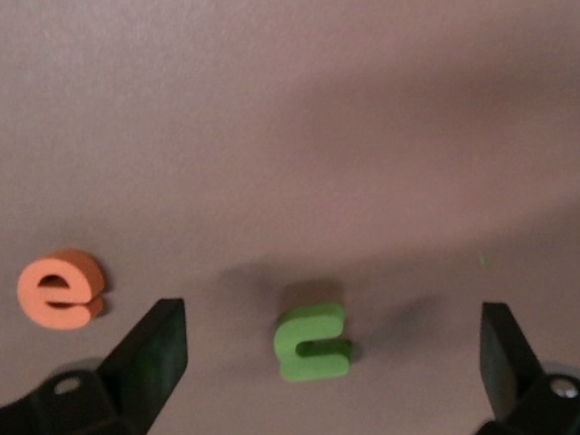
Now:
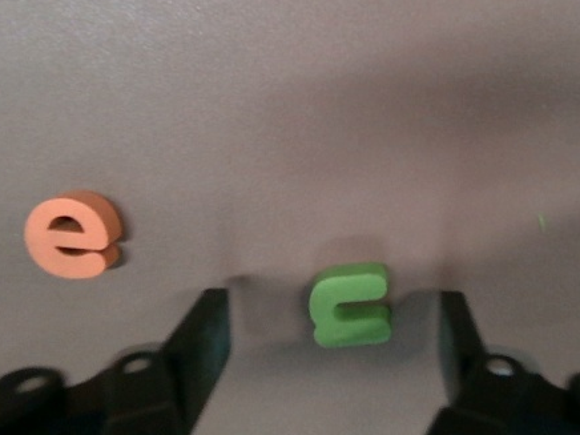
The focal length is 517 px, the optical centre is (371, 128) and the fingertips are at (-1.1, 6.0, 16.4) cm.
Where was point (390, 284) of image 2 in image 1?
[346, 321]
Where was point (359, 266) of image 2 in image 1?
[318, 308]
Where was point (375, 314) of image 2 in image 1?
[334, 351]
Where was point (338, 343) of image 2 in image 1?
[301, 378]
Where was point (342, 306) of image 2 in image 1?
[303, 344]
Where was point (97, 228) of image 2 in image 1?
[82, 284]
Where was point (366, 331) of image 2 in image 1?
[326, 366]
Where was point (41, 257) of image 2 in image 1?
[32, 311]
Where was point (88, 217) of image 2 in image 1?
[74, 275]
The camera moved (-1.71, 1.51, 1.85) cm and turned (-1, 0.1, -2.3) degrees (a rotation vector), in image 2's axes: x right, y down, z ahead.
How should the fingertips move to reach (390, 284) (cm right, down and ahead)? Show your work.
Match in image 1: (346, 321)
Lens distortion: small
With the camera's turn undone = (346, 321) rotated by (1, -0.1, 2.3) degrees = (338, 310)
Disparity in x = 338 - 390 = -52 px
Pixels from centre = 338 - 371 = -33 px
Depth = (focal length × move right - pixels from centre × move ahead) / disparity = (517 × (-1.71) - (-33) × 1.85) / (-52) = (-884.07 - (-61.05)) / (-52) = -823.02 / (-52) = 15.8 cm
Right of the camera = (x - centre x) × depth / focal length = (390 - 371) × 15.8 / 517 = 0.6 cm
Down from the camera = (y - centre y) × depth / focal length = (284 - 128) × 15.8 / 517 = 4.8 cm
Offset = (right, down, depth) - fingertips = (0.6, 4.8, 15.8) - (-1.1, 6.0, 16.4) = (1.7, -1.2, -0.6) cm
Is that point where the fingertips would close? maybe
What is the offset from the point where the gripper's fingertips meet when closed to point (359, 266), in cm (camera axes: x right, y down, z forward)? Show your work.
Match in image 1: (318, 308)
Lens distortion: small
With the camera's turn undone = (318, 308) rotated by (1, -0.1, 2.3) degrees = (310, 296)
Disparity in x = 310 - 359 = -49 px
Pixels from centre = 310 - 371 = -61 px
Depth = (focal length × move right - pixels from centre × move ahead) / disparity = (517 × (-1.71) - (-61) × 1.85) / (-49) = (-884.07 - (-112.85)) / (-49) = -771.22 / (-49) = 15.7 cm
Right of the camera = (x - centre x) × depth / focal length = (359 - 371) × 15.7 / 517 = -0.4 cm
Down from the camera = (y - centre y) × depth / focal length = (266 - 128) × 15.7 / 517 = 4.2 cm
Offset = (right, down, depth) - fingertips = (-0.4, 4.2, 15.7) - (-1.1, 6.0, 16.4) = (0.7, -1.8, -0.7) cm
Is that point where the fingertips would close? no
